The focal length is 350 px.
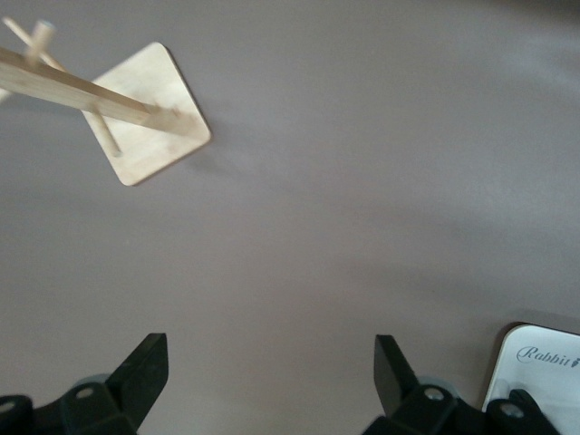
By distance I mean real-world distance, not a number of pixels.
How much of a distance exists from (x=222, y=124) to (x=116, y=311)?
354 millimetres

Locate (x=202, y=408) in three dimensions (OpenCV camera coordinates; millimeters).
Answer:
(-152, 315, 587)

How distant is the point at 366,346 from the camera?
54.7 cm

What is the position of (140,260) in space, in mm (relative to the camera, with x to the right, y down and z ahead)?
(-247, 63, 566)

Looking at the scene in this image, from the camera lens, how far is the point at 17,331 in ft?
1.980

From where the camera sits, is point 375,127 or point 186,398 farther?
point 186,398

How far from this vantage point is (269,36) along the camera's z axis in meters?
0.506

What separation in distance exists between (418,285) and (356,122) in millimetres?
259

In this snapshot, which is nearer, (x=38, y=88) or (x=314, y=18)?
(x=38, y=88)

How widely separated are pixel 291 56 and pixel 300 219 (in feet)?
0.781

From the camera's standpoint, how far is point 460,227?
0.512 metres

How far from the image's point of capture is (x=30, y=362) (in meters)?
0.608

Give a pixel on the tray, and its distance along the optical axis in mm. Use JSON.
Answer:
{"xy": [544, 362], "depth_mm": 521}

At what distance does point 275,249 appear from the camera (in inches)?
21.36

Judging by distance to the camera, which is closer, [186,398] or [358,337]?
[358,337]

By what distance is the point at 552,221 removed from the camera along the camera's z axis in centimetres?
49.8

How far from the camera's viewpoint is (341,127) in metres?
0.511

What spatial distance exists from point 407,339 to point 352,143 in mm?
310
